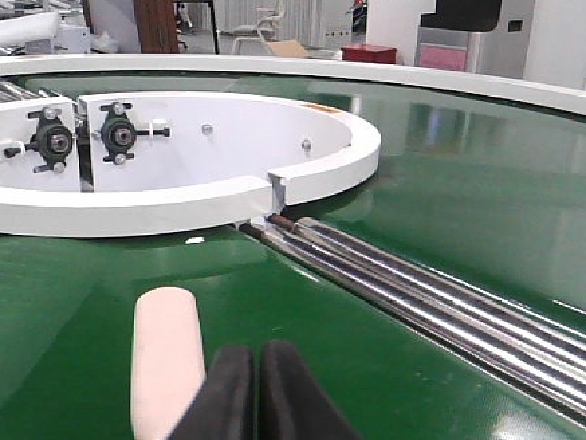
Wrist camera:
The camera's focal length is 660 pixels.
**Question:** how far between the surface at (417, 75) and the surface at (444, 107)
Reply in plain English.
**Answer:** The distance separating the surface at (417, 75) and the surface at (444, 107) is roughly 9.3 in.

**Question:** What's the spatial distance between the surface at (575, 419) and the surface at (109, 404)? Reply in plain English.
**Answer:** Measured point to point, the surface at (575, 419) and the surface at (109, 404) are 11.1 in apart.

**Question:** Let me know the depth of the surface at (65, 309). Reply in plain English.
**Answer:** Along the camera's viewing axis, the surface at (65, 309) is 20.1 in out.

